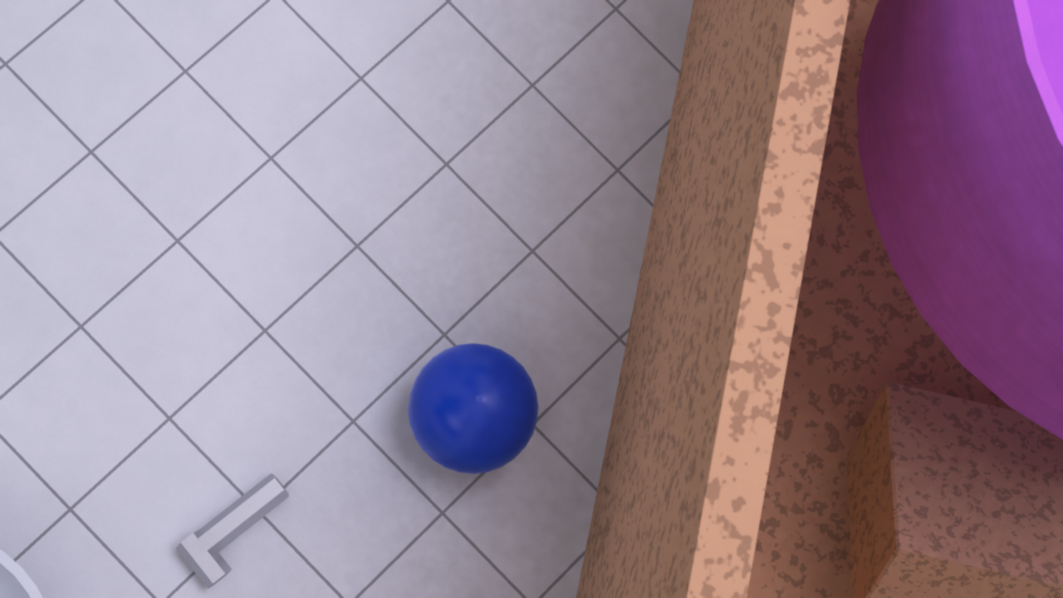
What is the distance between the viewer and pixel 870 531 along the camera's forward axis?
0.49 meters

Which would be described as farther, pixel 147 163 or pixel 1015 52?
pixel 147 163

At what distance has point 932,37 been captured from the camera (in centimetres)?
40.0

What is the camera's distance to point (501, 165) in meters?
0.55

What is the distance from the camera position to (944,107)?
0.39 m

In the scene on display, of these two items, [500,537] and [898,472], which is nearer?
[898,472]

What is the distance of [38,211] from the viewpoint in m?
0.52

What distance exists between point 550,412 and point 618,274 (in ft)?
0.17

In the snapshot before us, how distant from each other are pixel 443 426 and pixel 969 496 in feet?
0.51

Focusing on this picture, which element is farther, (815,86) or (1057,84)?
(1057,84)

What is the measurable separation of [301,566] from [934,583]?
19.0cm

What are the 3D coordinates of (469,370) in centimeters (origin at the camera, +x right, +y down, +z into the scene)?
(-1.8, 2.1, 49.2)

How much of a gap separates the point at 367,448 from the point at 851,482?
15.3 centimetres

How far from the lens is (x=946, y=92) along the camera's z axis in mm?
392

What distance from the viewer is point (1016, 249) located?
384 mm

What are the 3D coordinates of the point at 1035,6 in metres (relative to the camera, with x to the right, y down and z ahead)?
(0.144, -0.083, 0.473)

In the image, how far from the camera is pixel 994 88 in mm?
364
